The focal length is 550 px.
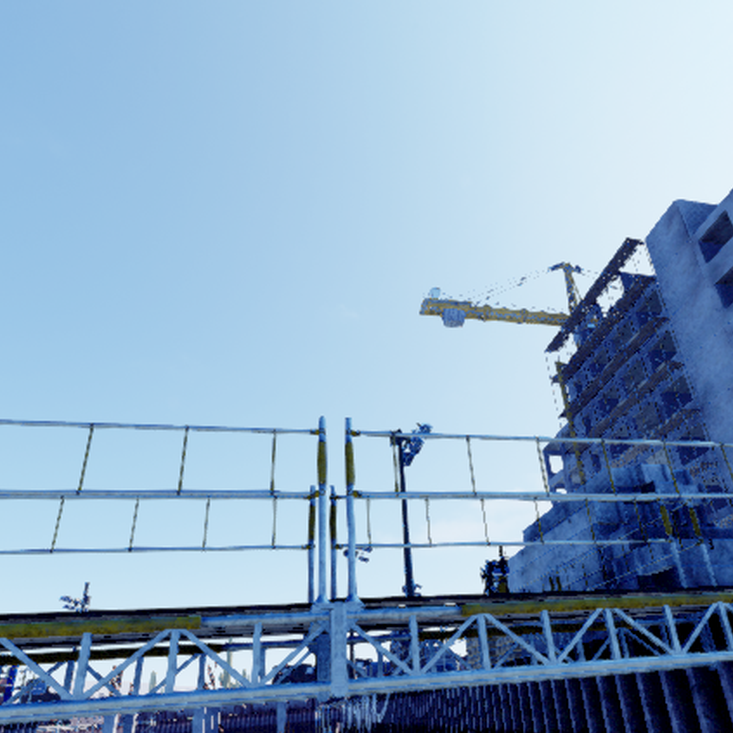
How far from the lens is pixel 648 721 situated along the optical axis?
19.5ft

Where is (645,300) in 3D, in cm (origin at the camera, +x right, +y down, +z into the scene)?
(2311, -525, 4447)

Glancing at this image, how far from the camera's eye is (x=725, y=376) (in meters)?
34.9

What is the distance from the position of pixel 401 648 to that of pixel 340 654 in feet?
77.5

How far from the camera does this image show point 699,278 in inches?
1514

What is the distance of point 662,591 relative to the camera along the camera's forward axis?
3.98 m

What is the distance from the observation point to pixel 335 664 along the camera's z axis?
3.32 m

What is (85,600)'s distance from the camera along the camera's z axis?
4886cm

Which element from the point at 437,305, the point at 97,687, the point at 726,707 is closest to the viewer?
the point at 97,687

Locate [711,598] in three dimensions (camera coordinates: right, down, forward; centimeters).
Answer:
(271, 182, 389)

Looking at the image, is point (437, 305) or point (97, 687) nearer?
point (97, 687)

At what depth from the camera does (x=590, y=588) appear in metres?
8.20

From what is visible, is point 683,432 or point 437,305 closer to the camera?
point 683,432

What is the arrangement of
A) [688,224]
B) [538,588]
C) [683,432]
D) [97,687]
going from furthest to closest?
[688,224] > [683,432] > [538,588] > [97,687]

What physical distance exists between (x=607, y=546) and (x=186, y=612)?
668 cm

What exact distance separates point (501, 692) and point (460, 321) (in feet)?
217

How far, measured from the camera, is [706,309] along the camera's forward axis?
3739 centimetres

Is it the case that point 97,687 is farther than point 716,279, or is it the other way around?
point 716,279

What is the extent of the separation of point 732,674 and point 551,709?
4.46 meters

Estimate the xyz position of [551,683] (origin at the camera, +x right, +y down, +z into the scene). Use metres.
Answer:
(3.09, 5.27, 8.34)

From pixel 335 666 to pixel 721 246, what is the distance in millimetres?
46394

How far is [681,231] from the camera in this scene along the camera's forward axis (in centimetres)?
4090

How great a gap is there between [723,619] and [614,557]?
13.8 feet
